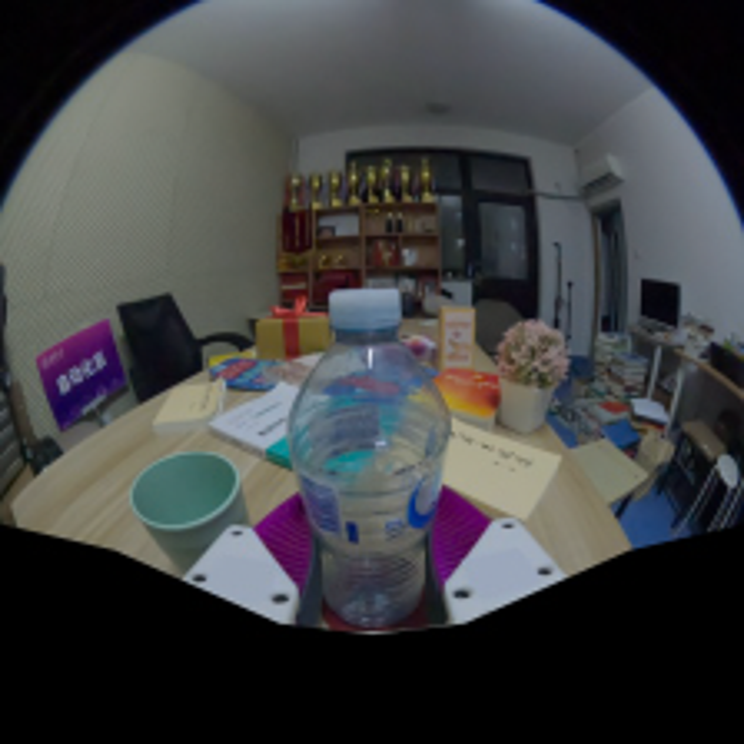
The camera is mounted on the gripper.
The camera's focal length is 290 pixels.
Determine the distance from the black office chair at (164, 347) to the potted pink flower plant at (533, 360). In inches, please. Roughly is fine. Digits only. 67
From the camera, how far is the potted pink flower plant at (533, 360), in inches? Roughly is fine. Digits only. 15
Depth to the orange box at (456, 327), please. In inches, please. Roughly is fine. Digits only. 27
